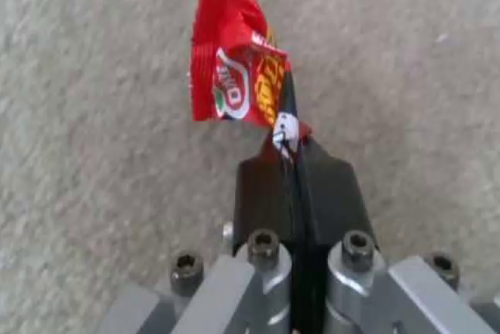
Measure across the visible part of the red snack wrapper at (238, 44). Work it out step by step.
Real size: about 2.9 cm
Edges: (192, 40), (279, 49)
Size in the image = sqrt((279 - 192)^2 + (49 - 40)^2) = 87 px
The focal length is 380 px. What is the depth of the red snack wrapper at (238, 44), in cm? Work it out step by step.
Depth = focal length * real size / size in the image = 380 * 2.9 / 87 = 12.7 cm
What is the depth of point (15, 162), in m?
0.133
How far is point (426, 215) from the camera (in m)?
0.134
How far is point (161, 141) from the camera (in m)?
0.138
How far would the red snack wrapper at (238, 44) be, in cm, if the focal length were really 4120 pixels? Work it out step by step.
Depth = focal length * real size / size in the image = 4120 * 2.9 / 87 = 137.3 cm
